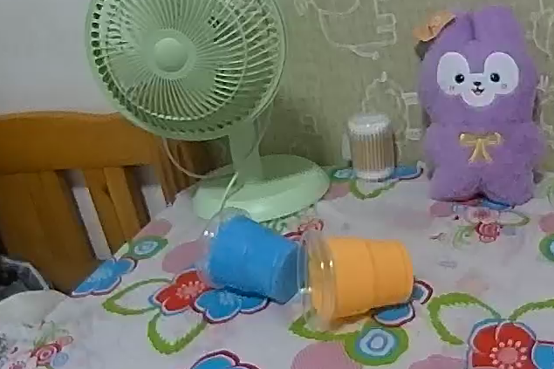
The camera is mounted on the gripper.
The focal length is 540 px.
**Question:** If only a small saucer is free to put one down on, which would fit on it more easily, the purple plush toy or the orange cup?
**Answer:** the orange cup

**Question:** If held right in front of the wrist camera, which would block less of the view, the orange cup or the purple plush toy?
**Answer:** the orange cup

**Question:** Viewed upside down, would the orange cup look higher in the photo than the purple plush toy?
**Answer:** yes

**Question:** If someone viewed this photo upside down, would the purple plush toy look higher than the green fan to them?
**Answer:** yes

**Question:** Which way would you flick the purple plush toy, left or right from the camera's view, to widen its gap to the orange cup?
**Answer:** right

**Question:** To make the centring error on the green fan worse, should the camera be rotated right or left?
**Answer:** right

